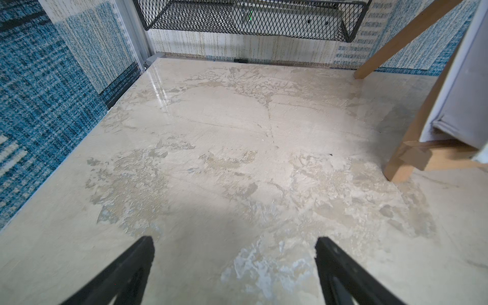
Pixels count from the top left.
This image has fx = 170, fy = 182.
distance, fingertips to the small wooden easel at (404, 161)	0.189 metres.
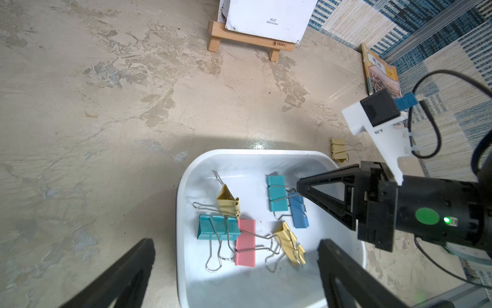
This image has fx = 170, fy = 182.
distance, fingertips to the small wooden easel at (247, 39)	0.333 metres.
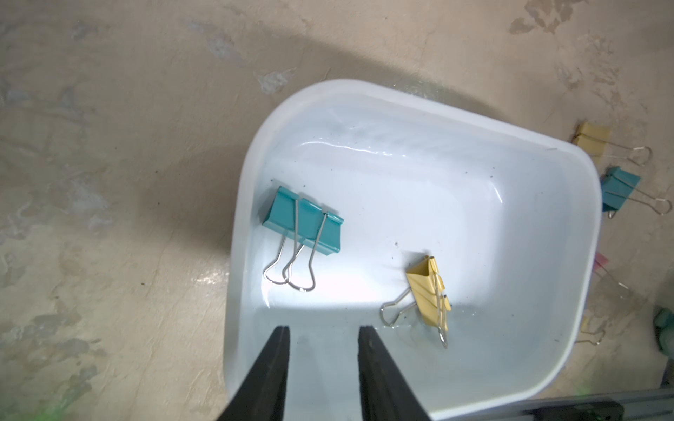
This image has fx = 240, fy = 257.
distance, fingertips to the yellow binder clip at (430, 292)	0.127 metres.
